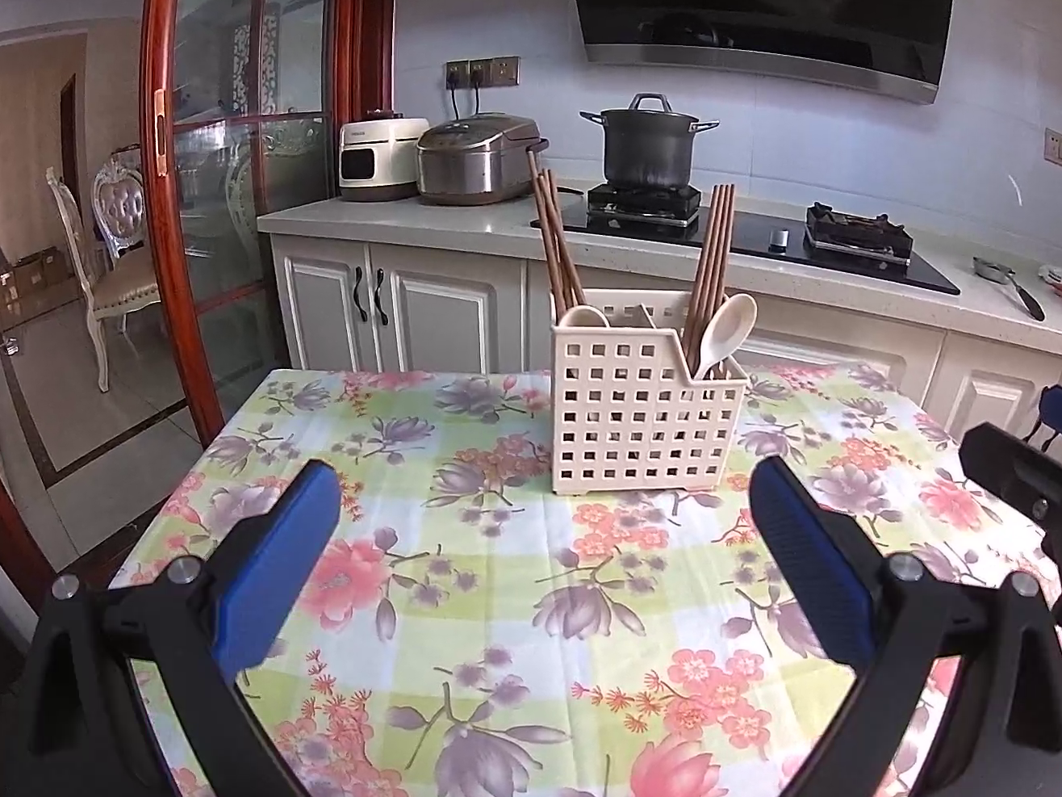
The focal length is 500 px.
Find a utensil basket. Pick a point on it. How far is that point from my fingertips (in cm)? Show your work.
Where the fingertips would meet: at (543, 455), depth ≈ 13.1 cm
Utensil basket: at (634, 421), depth ≈ 35.5 cm
Forward = object depth - fingertip depth = 35.5 - 13.1 = 22.4 cm
Right of the fingertips ≈ 6.6 cm
Down from the fingertips ≈ 3.6 cm
Total distance = √(forward² + right² + down²) = √(22.4² + 6.6² + 3.6²) = 23.6 cm
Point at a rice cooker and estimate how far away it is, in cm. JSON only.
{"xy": [378, 148], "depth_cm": 118.4}
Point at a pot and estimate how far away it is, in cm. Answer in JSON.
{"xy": [648, 144], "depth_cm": 92.0}
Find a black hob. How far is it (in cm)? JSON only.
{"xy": [620, 228], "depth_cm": 90.1}
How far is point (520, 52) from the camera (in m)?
1.303
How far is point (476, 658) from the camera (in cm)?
24.2
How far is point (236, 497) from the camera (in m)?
0.347
